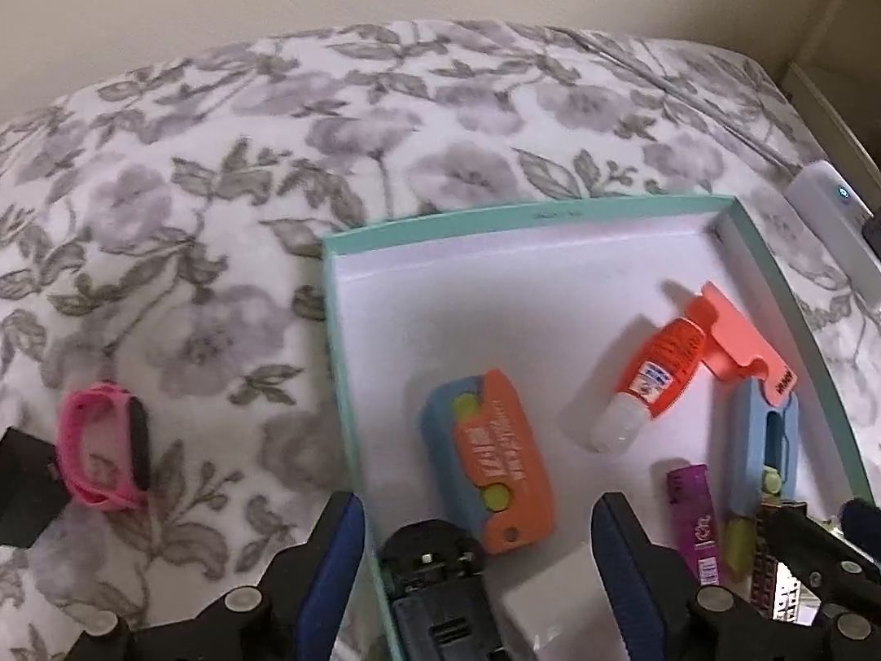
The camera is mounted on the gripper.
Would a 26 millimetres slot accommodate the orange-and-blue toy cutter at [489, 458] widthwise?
no
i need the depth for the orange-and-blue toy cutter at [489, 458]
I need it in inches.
~7.3 inches
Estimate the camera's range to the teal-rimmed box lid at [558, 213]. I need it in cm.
~23.8 centimetres
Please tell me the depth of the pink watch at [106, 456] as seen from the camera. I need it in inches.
~7.5 inches
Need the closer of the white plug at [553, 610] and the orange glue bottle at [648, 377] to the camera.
the white plug
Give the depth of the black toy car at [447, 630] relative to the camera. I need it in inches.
~6.1 inches
